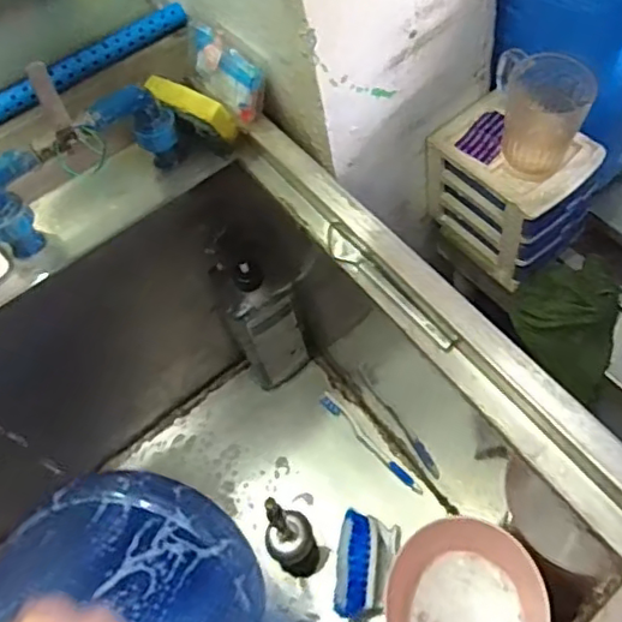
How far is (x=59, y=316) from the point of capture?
0.761 m

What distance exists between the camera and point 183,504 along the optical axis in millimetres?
685

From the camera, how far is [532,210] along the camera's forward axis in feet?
2.370

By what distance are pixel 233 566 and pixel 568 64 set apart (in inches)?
23.63

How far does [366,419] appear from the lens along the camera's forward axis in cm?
99.9

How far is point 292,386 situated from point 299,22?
61.4 cm

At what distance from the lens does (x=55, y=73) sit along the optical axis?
0.711 m

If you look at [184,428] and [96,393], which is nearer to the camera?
[96,393]

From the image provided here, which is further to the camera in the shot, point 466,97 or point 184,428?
point 184,428

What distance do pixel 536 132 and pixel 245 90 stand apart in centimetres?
31.4

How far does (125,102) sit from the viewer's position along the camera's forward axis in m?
0.662

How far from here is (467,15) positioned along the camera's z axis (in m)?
0.682

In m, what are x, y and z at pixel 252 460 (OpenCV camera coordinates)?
(-0.077, 0.195, 1.017)

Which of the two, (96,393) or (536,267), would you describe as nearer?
(536,267)

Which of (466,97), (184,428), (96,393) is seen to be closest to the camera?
(466,97)

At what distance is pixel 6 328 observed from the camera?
2.360 feet

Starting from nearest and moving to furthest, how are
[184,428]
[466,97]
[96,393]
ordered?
[466,97], [96,393], [184,428]

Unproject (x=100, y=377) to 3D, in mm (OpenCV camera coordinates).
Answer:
(-257, 72, 895)

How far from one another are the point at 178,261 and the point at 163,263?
0.018 meters

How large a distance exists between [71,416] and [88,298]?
0.692ft

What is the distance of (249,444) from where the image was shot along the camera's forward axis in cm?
101.9

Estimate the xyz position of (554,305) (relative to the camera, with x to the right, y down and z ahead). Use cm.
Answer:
(29.3, -1.0, 81.0)

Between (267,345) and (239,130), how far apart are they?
0.322m
